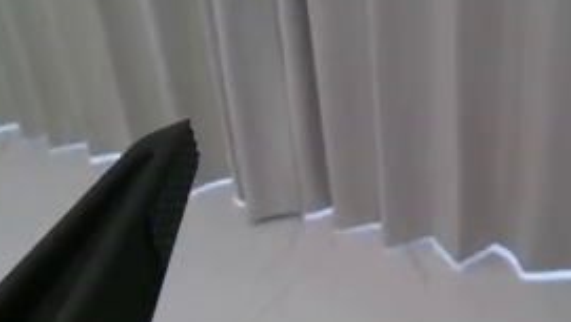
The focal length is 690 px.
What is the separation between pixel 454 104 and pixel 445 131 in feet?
0.27

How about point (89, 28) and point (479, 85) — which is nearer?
point (479, 85)

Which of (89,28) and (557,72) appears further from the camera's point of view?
(89,28)

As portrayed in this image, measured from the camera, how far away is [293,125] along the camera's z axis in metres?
1.81

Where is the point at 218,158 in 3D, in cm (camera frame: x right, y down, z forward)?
(-18.7, -0.6, 210.7)

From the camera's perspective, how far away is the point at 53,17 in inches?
86.30

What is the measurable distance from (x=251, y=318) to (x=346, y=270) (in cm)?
27.1

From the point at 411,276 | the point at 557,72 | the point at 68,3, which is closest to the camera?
the point at 557,72

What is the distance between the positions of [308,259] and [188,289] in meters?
0.31

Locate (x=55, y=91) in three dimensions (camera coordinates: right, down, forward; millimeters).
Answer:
(-744, -231, 2431)

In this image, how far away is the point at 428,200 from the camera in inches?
67.28

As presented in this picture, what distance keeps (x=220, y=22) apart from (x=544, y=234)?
94.4cm

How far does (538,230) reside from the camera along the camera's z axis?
1.56 metres

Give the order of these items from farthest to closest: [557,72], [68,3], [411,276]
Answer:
[68,3]
[411,276]
[557,72]

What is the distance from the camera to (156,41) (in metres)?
1.98

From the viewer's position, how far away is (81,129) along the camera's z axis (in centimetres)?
248.5

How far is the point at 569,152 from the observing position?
1.43 metres

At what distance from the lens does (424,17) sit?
145.8 cm

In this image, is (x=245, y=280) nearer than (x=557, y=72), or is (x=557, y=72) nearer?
(x=557, y=72)

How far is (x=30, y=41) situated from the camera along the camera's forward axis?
2.33m

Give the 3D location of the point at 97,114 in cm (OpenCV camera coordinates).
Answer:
(-59.4, -15.1, 236.9)

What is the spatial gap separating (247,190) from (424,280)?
0.56m

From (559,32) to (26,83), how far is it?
182.3 cm
